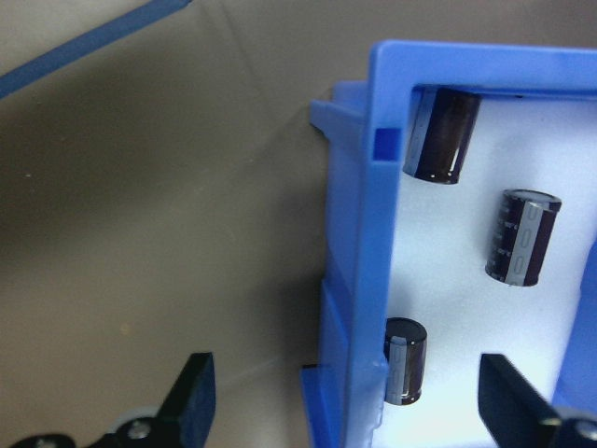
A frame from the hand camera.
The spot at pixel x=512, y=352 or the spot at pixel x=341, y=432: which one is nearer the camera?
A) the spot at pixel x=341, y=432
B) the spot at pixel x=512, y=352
A
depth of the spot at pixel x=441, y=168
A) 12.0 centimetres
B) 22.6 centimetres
B
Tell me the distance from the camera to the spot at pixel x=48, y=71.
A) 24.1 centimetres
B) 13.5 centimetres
A
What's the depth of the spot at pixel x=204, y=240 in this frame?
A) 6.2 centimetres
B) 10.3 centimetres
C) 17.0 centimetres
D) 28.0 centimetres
D
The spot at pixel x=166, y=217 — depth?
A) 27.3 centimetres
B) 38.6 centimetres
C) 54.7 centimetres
A
